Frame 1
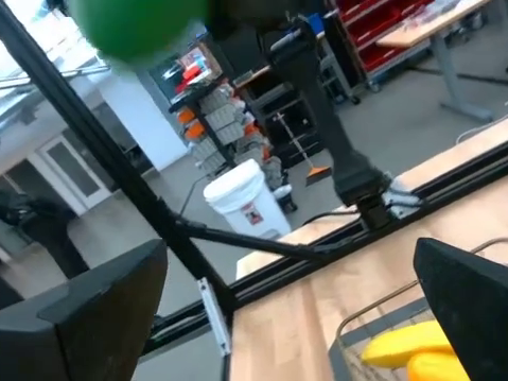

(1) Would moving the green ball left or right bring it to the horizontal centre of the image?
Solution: right
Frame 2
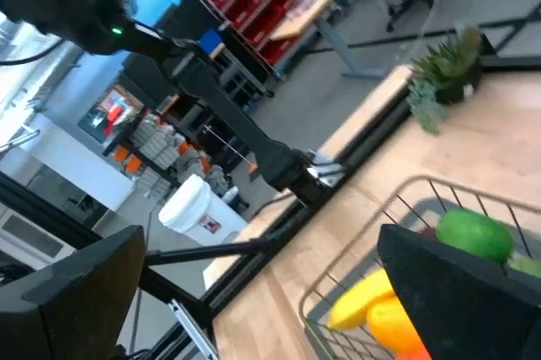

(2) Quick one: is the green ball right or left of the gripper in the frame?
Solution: right
